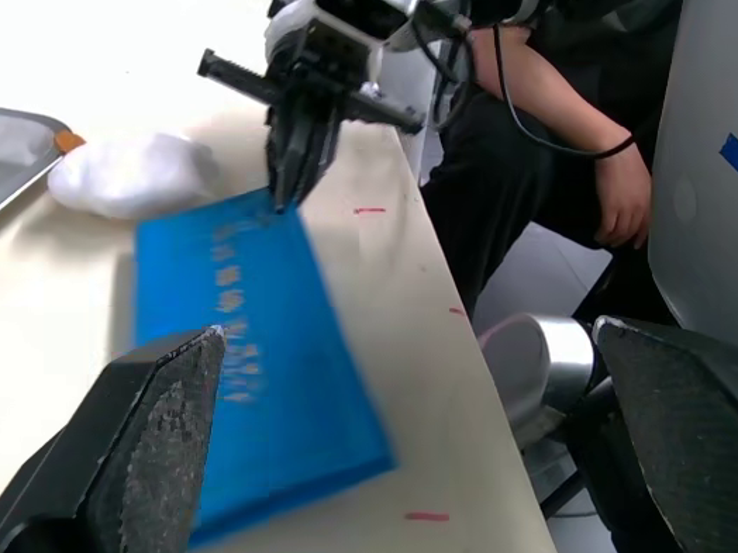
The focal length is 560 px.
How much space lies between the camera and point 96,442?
0.06m

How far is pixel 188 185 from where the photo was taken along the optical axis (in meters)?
0.30

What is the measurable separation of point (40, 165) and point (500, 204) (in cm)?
59.8

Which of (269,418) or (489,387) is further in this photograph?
(489,387)

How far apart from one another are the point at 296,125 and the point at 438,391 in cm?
14.6

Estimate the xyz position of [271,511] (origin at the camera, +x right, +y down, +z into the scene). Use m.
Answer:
(-0.032, 0.078, 0.181)

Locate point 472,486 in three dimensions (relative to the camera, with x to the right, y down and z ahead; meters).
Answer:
(0.039, 0.079, 0.207)

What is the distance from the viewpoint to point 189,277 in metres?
0.25

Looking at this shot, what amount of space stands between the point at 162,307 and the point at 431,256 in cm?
14.7

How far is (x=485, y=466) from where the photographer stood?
8.42 inches

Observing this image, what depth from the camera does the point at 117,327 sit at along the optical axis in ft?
0.81

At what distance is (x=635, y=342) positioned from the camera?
0.09m

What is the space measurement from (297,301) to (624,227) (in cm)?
73.7

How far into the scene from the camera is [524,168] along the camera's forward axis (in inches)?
30.84

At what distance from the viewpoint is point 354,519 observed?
0.19 metres

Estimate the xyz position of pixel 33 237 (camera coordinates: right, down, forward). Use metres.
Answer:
(-0.179, -0.021, 0.289)

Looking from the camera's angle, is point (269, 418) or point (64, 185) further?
point (64, 185)

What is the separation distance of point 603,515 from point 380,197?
0.774ft

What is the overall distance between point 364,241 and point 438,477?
0.15 m

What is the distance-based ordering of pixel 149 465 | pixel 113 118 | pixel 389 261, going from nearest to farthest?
1. pixel 149 465
2. pixel 389 261
3. pixel 113 118

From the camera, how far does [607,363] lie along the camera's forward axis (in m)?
0.10

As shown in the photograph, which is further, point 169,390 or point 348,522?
point 348,522

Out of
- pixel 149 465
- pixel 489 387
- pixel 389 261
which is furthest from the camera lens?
pixel 389 261
